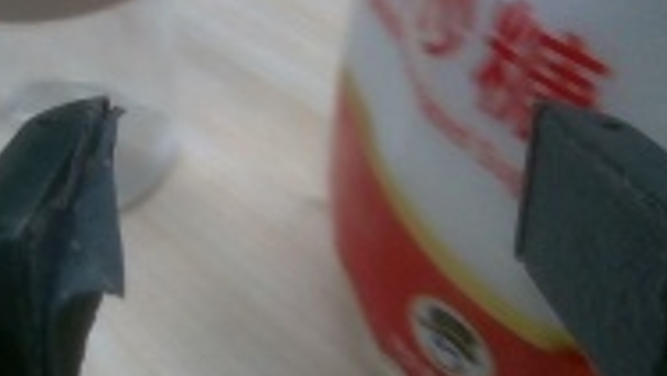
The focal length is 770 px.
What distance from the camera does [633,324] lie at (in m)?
0.082

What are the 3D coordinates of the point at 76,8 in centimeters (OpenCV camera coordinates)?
(-6.4, -4.4, 18.3)

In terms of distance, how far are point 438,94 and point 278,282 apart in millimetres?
101

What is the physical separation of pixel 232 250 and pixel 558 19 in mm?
139

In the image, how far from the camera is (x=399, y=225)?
175mm

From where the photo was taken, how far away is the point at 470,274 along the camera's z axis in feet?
0.529

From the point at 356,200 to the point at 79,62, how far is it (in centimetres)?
8.2

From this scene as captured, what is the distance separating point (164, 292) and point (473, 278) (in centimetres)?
10.1

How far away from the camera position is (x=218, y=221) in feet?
0.809

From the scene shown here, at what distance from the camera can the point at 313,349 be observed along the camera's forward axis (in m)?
0.219

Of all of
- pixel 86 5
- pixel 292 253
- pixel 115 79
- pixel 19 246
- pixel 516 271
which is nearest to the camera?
pixel 19 246

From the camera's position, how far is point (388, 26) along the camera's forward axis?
0.167 metres

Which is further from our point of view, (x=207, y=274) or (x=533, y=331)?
(x=207, y=274)

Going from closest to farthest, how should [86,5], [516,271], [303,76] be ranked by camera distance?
[516,271] < [86,5] < [303,76]

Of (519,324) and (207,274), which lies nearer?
(519,324)

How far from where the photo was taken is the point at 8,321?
0.068 meters

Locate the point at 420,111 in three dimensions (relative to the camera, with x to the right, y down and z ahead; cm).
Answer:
(1.7, -1.6, 15.8)

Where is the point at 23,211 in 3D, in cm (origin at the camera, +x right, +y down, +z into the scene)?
(-2.9, 0.2, 7.0)

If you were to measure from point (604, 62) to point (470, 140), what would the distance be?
36 millimetres

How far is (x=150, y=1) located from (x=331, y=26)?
0.470 feet

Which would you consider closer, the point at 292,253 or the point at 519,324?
the point at 519,324

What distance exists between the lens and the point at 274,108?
0.291 metres

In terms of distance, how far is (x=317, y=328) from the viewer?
8.78 inches
